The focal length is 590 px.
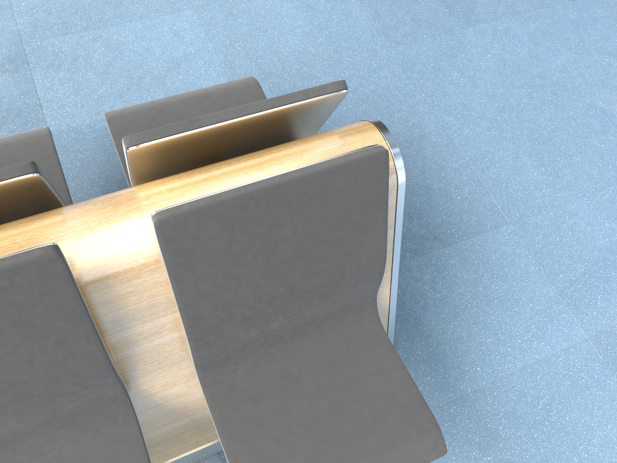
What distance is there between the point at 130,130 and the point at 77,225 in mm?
675

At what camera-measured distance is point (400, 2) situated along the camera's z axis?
9.20 ft

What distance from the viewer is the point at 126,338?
129cm

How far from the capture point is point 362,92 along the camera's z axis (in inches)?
97.9

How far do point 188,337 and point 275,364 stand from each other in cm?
29

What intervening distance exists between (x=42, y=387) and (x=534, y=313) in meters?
1.58

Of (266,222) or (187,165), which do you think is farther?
(187,165)

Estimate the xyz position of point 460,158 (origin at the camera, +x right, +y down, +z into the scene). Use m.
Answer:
(0.61, -0.29, 2.36)

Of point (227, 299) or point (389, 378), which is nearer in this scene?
point (227, 299)

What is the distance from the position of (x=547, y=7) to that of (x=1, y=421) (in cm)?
289

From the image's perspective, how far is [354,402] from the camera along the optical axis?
1.42m

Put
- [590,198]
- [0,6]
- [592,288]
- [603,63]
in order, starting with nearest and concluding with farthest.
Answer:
[592,288] → [590,198] → [0,6] → [603,63]

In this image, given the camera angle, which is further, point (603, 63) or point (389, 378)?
point (603, 63)

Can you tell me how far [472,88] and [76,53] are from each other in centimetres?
169

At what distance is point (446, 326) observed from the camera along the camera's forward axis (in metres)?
1.98

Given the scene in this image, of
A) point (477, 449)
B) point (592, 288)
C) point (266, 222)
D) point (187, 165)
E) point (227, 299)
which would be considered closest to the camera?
point (266, 222)

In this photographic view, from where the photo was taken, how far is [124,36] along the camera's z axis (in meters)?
2.52

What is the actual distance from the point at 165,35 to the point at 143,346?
65.6 inches

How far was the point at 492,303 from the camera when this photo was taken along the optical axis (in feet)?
6.70

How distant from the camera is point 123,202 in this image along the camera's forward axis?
47.1 inches

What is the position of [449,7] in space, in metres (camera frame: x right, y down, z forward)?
(0.67, -1.07, 2.82)

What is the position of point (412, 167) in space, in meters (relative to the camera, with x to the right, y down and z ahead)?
(0.41, -0.25, 2.31)

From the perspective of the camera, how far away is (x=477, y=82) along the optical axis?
8.49 feet
